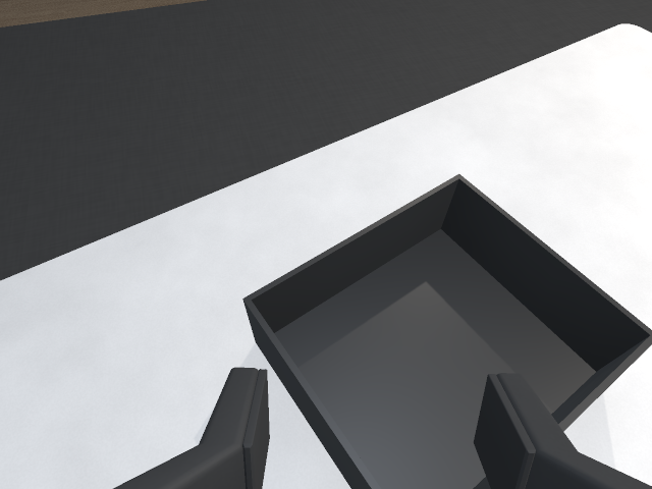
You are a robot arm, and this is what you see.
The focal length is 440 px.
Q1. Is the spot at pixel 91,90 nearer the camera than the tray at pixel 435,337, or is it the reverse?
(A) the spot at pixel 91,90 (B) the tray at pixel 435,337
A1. (B) the tray at pixel 435,337

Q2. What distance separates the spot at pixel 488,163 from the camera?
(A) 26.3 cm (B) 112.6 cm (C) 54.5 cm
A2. (A) 26.3 cm

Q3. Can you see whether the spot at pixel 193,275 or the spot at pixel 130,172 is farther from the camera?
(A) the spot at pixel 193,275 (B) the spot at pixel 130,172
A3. (B) the spot at pixel 130,172

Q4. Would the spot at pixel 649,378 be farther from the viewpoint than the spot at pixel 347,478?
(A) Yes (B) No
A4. (A) Yes

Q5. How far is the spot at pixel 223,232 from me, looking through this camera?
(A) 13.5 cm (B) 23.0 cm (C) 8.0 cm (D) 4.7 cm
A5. (B) 23.0 cm

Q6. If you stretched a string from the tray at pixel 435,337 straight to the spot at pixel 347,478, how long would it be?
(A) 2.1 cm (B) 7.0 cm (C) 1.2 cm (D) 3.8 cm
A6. (B) 7.0 cm

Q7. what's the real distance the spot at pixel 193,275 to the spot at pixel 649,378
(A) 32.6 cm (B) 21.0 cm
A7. (B) 21.0 cm

